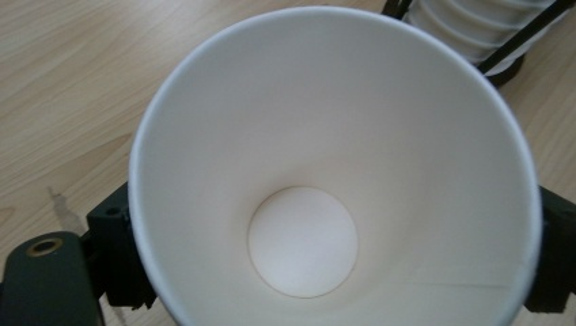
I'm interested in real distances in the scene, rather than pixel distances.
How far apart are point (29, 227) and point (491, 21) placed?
0.272 m

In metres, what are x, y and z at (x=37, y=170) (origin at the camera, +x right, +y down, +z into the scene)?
(-0.145, 0.004, 0.169)

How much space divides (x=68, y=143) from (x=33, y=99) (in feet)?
0.135

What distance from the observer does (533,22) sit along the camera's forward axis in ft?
0.478

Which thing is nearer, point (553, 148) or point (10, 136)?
point (10, 136)

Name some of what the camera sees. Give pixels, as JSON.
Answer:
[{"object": "empty cup", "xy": [326, 169]}]

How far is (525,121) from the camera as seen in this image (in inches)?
8.05

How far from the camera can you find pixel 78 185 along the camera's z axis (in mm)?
167

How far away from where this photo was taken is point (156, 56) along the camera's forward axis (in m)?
0.203

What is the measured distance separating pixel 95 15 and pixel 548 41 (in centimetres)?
34.9

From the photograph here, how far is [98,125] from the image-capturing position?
0.596ft

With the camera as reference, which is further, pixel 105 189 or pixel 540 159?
pixel 540 159

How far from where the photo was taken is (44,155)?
0.565 ft

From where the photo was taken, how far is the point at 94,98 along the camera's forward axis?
0.188m

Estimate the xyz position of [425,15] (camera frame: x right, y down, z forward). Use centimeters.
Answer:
(8.5, -9.1, 18.0)

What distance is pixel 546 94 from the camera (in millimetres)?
215

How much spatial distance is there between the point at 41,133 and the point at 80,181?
0.042 metres

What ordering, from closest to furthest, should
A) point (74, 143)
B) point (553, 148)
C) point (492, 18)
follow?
point (492, 18) < point (74, 143) < point (553, 148)
